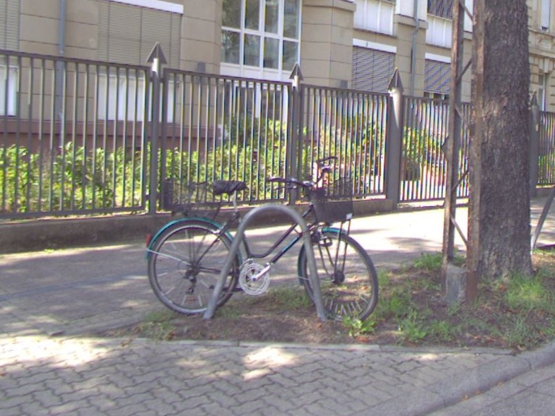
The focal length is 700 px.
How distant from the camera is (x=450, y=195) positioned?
5.76 metres

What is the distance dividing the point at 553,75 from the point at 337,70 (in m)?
13.9

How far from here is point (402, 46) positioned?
21564mm

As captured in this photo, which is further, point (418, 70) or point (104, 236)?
point (418, 70)

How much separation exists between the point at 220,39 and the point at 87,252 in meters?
12.6

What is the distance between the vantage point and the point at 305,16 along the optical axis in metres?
19.1

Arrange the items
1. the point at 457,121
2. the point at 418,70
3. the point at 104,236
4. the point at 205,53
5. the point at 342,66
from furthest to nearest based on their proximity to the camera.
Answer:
the point at 418,70, the point at 342,66, the point at 205,53, the point at 104,236, the point at 457,121

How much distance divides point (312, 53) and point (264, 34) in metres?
1.70

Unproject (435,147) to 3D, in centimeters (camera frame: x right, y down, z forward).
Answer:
(295, -109, 1299)

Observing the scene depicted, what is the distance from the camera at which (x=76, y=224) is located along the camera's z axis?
25.7 feet

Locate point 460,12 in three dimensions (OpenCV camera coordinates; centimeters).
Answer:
(149, -153, 556)

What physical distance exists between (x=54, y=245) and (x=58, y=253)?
1.12 ft

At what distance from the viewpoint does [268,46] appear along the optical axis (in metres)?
21.1

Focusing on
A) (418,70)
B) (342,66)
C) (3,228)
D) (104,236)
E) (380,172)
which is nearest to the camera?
(3,228)

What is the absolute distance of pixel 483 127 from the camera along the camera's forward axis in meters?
5.60

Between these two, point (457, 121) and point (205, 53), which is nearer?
point (457, 121)

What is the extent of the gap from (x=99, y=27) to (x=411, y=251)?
918cm

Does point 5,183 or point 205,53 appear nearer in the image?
point 5,183

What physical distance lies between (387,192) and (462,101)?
21.1ft

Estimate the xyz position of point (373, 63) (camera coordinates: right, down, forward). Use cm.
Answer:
(291, -419, 2072)

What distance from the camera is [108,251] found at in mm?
7426

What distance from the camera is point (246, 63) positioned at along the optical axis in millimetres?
21923

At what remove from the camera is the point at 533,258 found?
25.4 feet
